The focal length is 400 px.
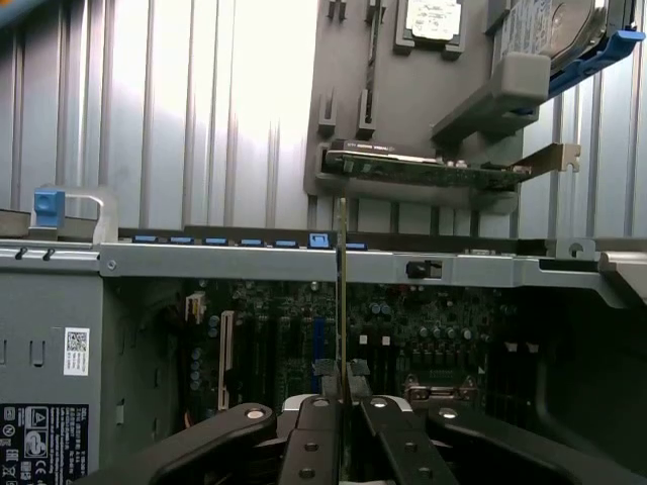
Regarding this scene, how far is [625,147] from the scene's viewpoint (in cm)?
40.1

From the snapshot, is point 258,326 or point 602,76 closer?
point 258,326

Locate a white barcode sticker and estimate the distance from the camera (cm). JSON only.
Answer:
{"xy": [77, 351], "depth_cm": 21.4}

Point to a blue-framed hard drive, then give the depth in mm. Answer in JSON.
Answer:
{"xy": [566, 25], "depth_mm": 263}

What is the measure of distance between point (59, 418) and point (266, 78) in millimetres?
316

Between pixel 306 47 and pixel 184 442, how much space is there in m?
0.38

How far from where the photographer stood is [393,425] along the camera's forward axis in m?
0.10

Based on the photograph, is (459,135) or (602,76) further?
(602,76)

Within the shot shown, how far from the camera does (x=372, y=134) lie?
0.37 m

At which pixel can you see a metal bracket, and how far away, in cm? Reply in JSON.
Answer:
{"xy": [552, 159], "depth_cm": 27.7}

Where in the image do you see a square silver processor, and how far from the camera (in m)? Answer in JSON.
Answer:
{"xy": [433, 18], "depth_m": 0.362}

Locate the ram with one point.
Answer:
[342, 293]

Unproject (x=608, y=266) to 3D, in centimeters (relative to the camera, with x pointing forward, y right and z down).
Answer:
(23.3, 16.9, 1.1)

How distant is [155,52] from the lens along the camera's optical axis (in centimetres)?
37.3

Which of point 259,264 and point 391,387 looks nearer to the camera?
point 259,264

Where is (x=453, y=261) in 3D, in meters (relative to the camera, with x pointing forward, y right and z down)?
(0.218, 0.072, 0.008)

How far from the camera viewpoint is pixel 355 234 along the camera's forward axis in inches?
14.73

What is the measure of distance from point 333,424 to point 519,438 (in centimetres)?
4.2

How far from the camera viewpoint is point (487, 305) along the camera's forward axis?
0.38 meters

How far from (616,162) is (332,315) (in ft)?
1.08

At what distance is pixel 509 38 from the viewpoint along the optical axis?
33.7 centimetres

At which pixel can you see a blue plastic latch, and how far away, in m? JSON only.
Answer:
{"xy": [50, 201], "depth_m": 0.213}

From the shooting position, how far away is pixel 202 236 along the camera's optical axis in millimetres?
360
